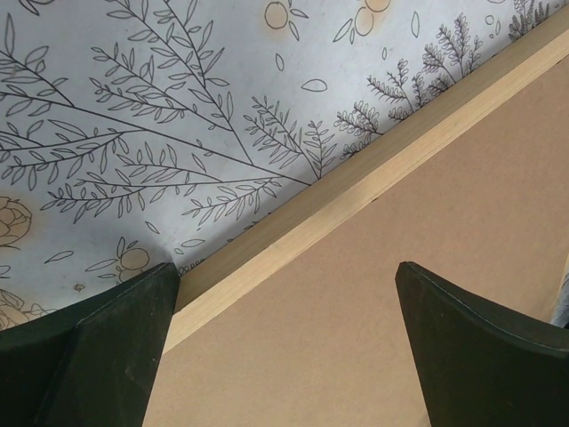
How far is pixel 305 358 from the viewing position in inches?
8.44

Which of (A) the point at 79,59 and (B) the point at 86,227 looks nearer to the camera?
(A) the point at 79,59

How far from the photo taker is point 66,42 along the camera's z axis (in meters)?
0.10

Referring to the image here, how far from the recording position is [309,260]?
17.6 centimetres

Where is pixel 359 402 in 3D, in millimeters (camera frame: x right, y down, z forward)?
(57, 142, 283)

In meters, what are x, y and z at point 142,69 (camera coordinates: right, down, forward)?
(-0.041, -0.042, 0.112)

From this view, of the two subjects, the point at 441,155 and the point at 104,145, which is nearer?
the point at 104,145

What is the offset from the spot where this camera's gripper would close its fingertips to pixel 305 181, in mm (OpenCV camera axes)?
(8, -34, 15)

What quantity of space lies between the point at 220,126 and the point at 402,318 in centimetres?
18.6

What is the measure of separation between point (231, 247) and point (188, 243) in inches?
0.70

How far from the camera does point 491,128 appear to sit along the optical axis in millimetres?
199

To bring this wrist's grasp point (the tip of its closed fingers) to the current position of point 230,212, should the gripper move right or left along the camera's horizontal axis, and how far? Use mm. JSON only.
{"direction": "left", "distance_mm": 23}

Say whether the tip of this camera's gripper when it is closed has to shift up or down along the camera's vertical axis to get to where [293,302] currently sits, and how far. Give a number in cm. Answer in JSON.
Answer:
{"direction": "down", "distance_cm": 2.3}

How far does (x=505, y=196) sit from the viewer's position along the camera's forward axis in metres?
0.25

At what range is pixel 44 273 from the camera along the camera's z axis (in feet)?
0.42

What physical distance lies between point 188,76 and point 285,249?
2.99 inches

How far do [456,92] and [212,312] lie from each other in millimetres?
147

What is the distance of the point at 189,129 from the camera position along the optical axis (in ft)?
0.42

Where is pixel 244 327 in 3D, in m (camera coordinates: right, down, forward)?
(-0.018, 0.053, 0.176)

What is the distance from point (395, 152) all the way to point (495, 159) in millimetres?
91

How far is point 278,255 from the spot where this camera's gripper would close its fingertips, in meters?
0.01

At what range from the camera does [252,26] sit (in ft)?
0.40

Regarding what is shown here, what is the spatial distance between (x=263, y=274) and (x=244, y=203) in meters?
0.03

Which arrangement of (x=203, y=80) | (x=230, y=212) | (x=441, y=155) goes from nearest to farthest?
1. (x=203, y=80)
2. (x=230, y=212)
3. (x=441, y=155)

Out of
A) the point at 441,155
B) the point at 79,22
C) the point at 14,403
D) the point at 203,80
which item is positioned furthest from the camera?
the point at 441,155

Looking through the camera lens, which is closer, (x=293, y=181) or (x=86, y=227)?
(x=86, y=227)

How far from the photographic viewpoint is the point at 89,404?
84 mm
